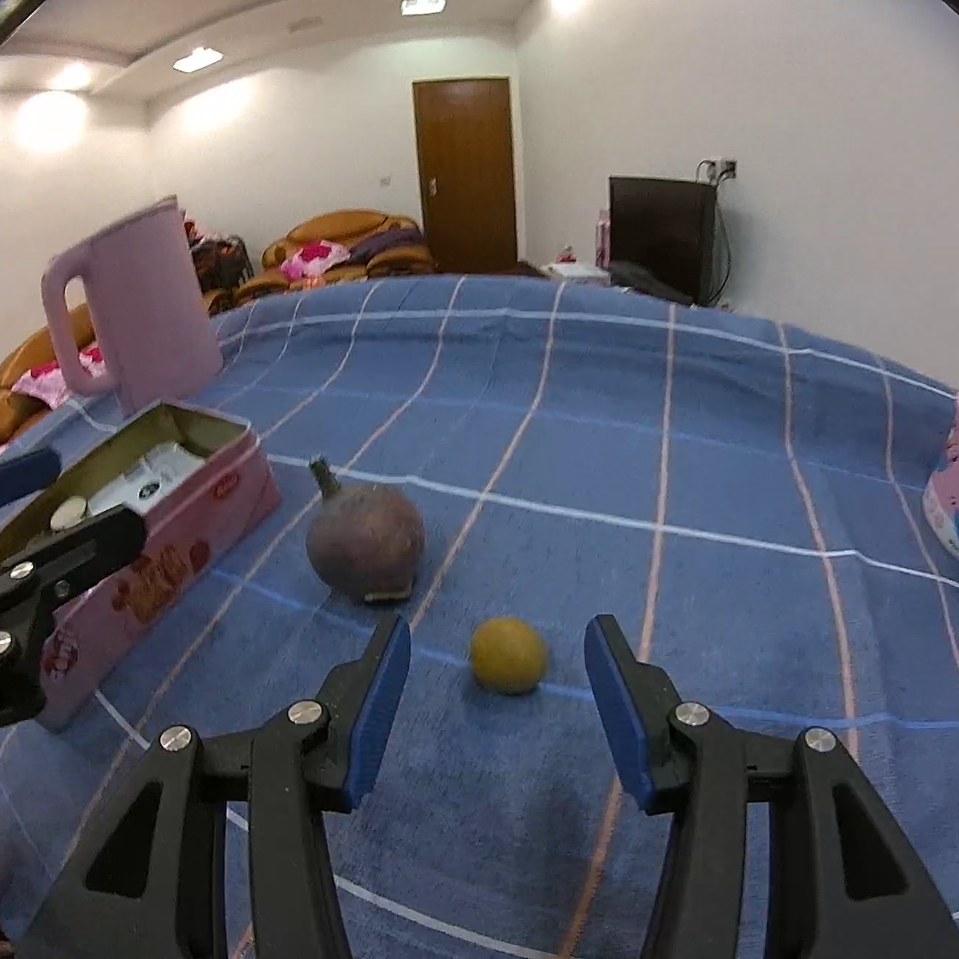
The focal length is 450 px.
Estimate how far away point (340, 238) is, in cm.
308.6
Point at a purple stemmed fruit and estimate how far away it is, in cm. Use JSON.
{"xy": [366, 543], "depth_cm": 16.0}
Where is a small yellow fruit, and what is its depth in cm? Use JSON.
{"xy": [510, 655], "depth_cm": 14.1}
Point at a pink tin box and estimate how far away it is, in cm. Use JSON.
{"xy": [195, 546], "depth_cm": 18.9}
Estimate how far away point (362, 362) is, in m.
0.360
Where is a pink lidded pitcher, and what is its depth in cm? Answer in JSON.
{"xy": [136, 303], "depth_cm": 30.7}
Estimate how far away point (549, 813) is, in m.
0.115
